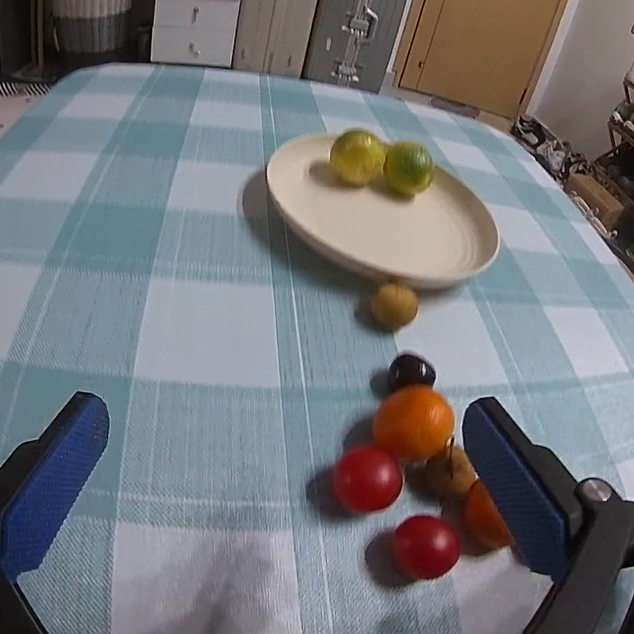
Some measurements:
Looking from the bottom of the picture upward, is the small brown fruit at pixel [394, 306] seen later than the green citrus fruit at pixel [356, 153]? no
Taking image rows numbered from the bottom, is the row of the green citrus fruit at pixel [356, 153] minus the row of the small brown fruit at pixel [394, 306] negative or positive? positive
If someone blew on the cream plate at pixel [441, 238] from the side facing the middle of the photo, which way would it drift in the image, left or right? right
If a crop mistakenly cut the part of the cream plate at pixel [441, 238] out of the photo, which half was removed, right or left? right
